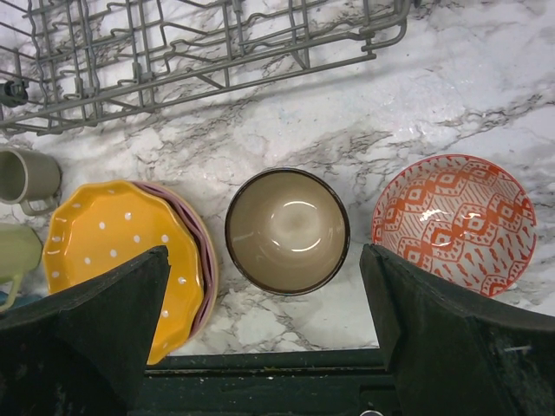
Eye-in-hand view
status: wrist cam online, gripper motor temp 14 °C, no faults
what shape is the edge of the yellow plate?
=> wavy, scalloped
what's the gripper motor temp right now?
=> The gripper motor temp is 14 °C.
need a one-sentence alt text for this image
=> Bowls, plates and mugs sit on a marbled counter beside a grey wire rack, with dark gripper jaws in the foreground.
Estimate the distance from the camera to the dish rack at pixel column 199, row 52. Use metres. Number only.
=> 0.370
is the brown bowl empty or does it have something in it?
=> The brown bowl is empty.
